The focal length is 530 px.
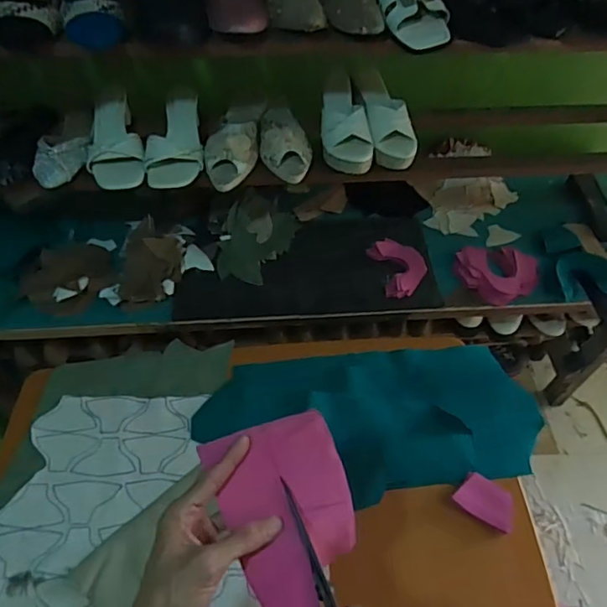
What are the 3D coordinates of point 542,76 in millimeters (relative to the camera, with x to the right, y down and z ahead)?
(525, -499, 1164)

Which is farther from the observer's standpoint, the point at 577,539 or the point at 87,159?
the point at 577,539

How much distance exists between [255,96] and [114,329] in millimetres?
531

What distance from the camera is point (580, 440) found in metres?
1.536

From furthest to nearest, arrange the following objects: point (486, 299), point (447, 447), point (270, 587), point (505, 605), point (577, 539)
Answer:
point (577, 539), point (486, 299), point (447, 447), point (505, 605), point (270, 587)

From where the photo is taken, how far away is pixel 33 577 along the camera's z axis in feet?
2.197

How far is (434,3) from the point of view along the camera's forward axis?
0.759 meters

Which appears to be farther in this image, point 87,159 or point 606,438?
point 606,438

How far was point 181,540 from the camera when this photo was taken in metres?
0.416

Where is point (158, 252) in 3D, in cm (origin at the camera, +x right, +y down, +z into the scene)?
(-29.0, -10.2, 106.0)

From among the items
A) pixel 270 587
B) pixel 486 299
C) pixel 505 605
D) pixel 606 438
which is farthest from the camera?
pixel 606 438

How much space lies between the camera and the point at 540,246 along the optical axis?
45.74 inches

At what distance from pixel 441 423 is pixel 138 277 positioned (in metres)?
0.634

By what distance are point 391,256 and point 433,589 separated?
0.630 meters

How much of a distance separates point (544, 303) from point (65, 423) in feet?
2.986

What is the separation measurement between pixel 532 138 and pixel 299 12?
74.9 centimetres

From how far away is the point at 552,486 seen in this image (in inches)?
57.71

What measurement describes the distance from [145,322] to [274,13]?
59.3 centimetres

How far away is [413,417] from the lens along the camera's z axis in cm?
80.7

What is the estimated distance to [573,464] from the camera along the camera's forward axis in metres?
1.498

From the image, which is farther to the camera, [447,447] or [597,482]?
[597,482]

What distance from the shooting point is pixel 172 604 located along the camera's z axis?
0.386 m

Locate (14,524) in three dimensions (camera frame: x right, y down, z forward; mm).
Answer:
(-383, 293, 702)
